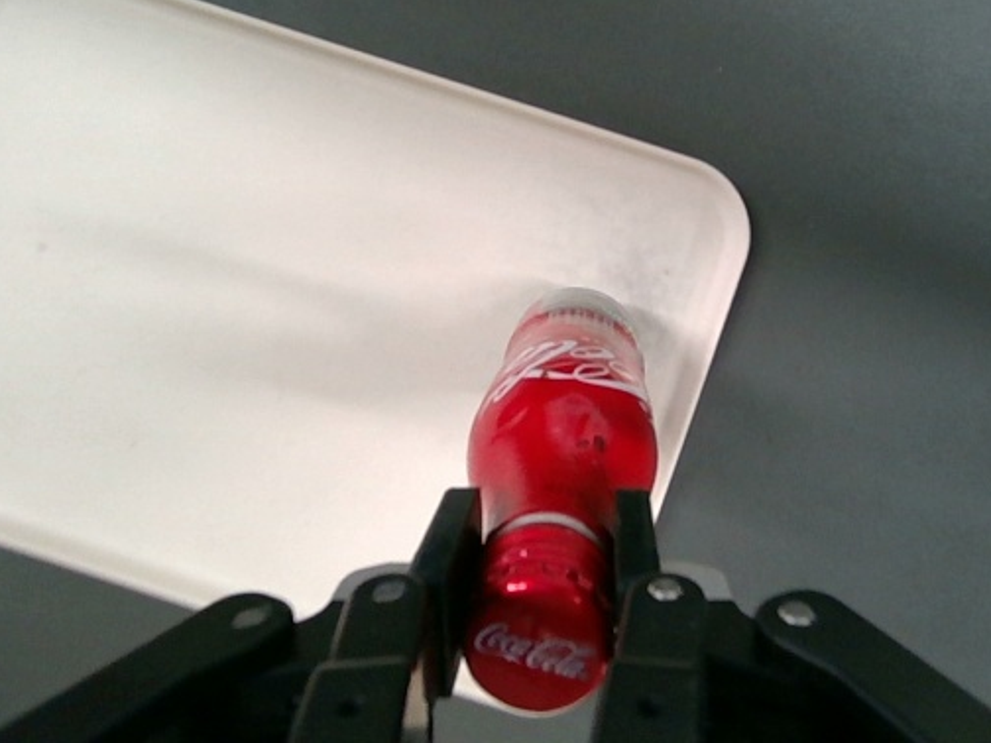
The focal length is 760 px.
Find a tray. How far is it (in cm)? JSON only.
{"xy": [248, 250], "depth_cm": 34.7}
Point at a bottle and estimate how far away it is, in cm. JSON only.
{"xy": [563, 437], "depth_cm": 17.0}
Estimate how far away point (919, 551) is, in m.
0.353
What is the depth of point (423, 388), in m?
0.350
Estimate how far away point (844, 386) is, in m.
0.347
